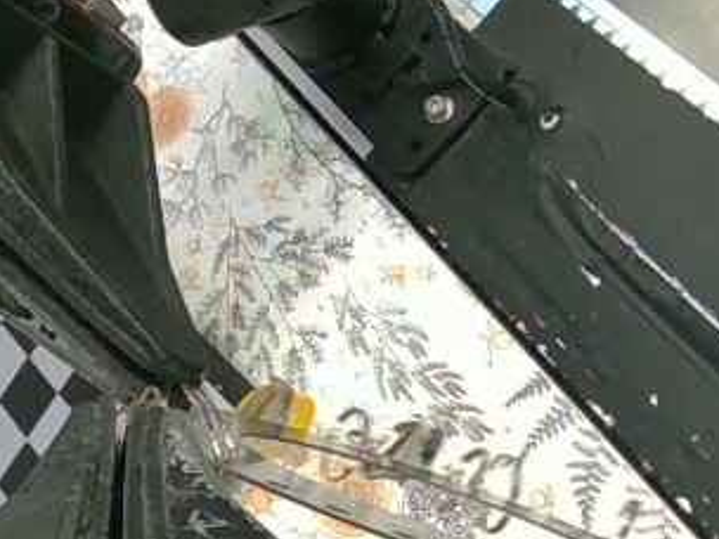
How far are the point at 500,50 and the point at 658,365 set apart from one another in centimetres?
16.9

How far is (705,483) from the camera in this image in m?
0.432

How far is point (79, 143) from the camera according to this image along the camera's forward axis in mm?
197

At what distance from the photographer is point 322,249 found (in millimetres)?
541

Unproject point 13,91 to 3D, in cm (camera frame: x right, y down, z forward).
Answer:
(-6.6, -3.4, 18.8)

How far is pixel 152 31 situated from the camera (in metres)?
0.637

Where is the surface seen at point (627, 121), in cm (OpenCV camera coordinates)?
(11.4, -6.4, 48.1)

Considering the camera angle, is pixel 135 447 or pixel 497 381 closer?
pixel 135 447

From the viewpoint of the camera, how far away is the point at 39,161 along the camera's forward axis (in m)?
0.176

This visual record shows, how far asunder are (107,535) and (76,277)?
76 millimetres

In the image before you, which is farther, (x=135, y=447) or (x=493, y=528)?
(x=493, y=528)

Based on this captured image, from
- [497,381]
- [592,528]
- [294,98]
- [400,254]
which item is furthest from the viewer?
[294,98]

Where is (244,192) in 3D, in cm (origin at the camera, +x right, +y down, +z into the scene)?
(-6.6, -4.3, 57.4)

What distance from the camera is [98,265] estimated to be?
0.164 metres

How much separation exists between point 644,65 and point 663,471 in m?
0.177

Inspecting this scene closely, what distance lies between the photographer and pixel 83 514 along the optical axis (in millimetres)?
95

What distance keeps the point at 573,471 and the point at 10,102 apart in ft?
1.094

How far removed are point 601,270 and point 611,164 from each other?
0.157 ft

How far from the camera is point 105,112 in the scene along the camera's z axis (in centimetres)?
20.4

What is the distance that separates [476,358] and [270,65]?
214mm

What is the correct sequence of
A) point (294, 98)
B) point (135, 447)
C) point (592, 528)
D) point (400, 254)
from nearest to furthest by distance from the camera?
point (135, 447) < point (592, 528) < point (400, 254) < point (294, 98)

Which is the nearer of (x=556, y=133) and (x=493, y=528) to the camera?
(x=493, y=528)

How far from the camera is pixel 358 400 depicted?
1.678 feet
